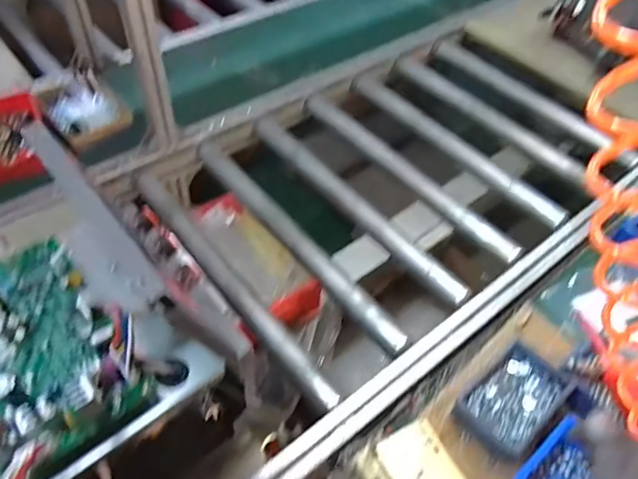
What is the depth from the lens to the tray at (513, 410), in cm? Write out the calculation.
Edges: (553, 367), (483, 447)
Physical size across the line of sight ~ 14.3 cm
Apparent size = sqrt((553 - 483)**2 + (447 - 367)**2) = 106 px
Focal length ~ 470 px
Distance = focal length * physical size / apparent size = 470 * 14.3 / 106 = 63.4 cm
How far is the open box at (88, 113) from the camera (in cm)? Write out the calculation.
Edges: (51, 126), (114, 92)
Physical size across the line of sight ~ 14.7 cm
Apparent size = sqrt((114 - 51)**2 + (126 - 92)**2) = 72 px
Distance = focal length * physical size / apparent size = 470 * 14.7 / 72 = 96.0 cm
